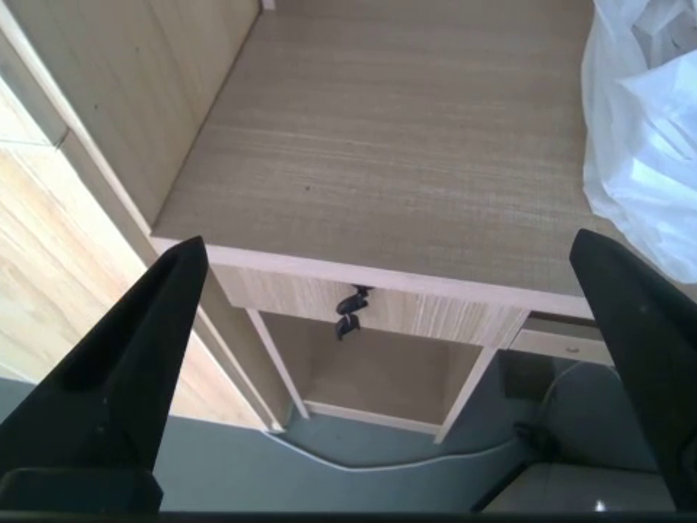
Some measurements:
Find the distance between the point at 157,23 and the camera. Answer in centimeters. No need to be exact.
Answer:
Around 36 centimeters
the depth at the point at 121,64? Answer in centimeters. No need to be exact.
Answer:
Around 33 centimeters
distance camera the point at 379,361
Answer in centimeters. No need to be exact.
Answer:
Around 94 centimeters
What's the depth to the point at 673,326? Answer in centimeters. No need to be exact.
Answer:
Around 9 centimeters
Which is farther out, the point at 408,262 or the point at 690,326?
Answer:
The point at 408,262
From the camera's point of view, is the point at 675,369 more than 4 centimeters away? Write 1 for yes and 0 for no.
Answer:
1
